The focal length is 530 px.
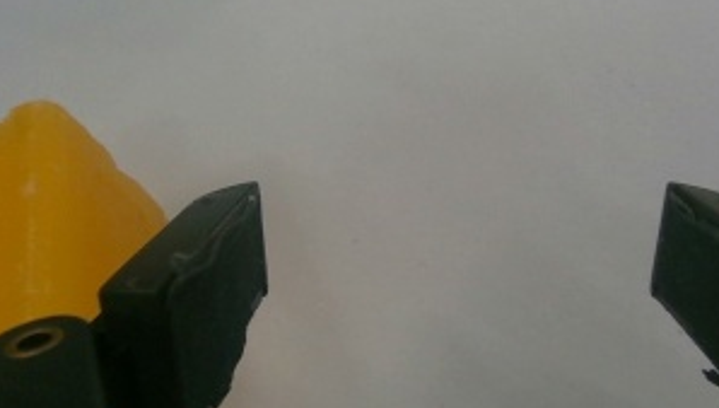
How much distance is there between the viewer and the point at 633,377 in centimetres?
14.5

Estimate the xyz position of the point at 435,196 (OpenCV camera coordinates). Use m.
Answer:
(0.027, -0.003, 0.185)

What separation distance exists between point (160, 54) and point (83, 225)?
13.7 centimetres

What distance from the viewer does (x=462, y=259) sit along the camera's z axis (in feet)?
0.564

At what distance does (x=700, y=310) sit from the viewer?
77 millimetres

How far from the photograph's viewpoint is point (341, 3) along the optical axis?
0.796 feet

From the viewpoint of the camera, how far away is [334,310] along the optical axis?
0.564 ft

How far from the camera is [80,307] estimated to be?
121 mm

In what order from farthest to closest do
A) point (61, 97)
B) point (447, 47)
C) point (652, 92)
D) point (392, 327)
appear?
point (61, 97) > point (447, 47) > point (652, 92) > point (392, 327)

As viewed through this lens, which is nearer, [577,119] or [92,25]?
[577,119]

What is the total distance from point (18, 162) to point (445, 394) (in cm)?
12.7

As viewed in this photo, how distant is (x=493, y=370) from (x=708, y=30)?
16.5cm

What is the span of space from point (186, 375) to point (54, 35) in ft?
0.835

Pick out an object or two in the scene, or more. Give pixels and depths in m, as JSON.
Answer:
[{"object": "block", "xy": [6, 257], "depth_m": 0.120}]

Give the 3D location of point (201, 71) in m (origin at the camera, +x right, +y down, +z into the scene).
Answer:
(-0.068, -0.059, 0.236)

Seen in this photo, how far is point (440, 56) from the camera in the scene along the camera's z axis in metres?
0.216

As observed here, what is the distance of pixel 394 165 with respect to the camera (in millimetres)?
194
